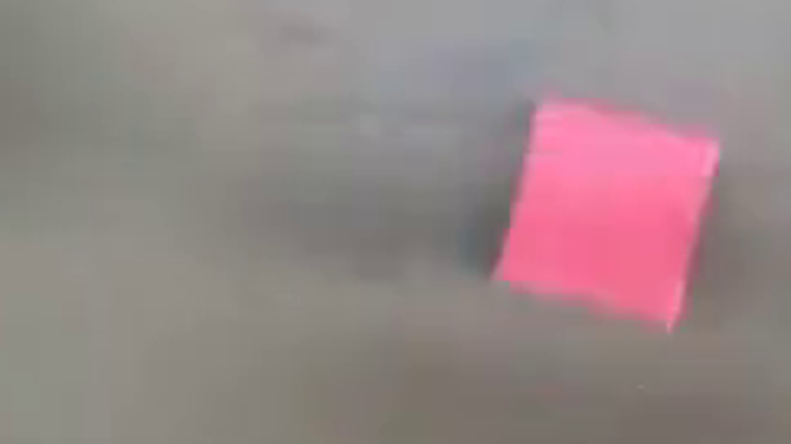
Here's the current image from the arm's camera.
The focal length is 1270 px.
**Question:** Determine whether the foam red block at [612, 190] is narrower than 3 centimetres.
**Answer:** No.

